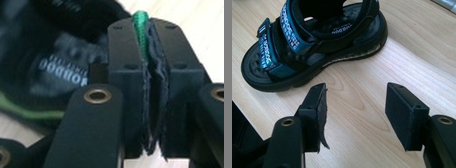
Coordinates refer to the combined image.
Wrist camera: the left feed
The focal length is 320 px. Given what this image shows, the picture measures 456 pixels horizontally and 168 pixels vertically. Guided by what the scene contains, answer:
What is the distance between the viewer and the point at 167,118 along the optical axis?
3.50 inches

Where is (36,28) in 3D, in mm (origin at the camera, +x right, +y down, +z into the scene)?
(-35, -26, 147)

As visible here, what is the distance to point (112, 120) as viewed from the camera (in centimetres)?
7.1

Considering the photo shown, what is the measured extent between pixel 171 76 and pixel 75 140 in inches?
1.31

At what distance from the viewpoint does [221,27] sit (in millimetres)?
208

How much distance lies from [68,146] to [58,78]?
0.257ft

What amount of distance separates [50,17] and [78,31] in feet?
0.049

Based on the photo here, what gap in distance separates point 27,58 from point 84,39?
27 mm

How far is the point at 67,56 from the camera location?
0.143m

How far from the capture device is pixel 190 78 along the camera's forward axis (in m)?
0.086

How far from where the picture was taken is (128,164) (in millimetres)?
191

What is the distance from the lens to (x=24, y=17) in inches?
5.74

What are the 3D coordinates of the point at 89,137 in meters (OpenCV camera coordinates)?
(-0.005, 0.011, 0.066)

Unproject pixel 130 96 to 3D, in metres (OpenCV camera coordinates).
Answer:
(0.005, 0.003, 0.087)

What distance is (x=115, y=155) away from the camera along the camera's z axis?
0.202 feet

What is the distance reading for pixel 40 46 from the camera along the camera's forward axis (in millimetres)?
147

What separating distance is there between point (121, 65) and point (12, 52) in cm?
7.3

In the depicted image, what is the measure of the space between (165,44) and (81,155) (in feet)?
0.163
